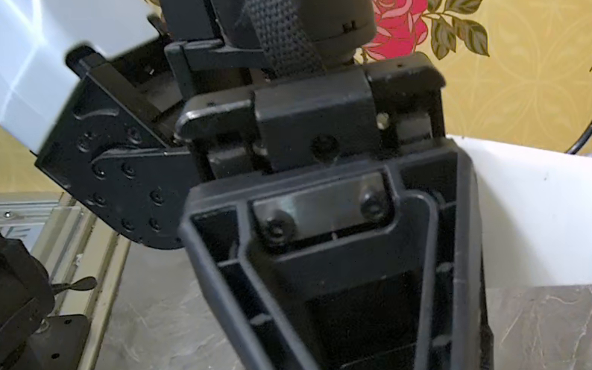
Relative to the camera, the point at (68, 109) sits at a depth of 211 mm.
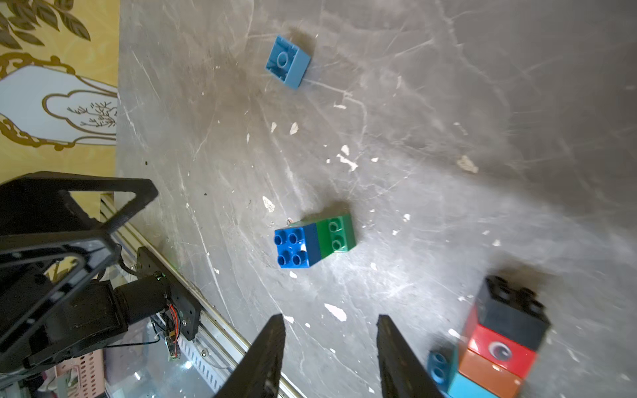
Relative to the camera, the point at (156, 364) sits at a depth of 469 mm.
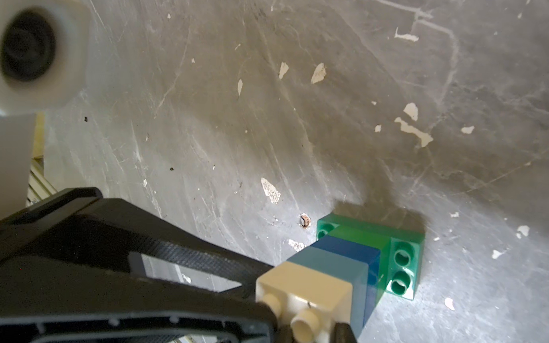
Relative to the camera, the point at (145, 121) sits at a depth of 268 mm.
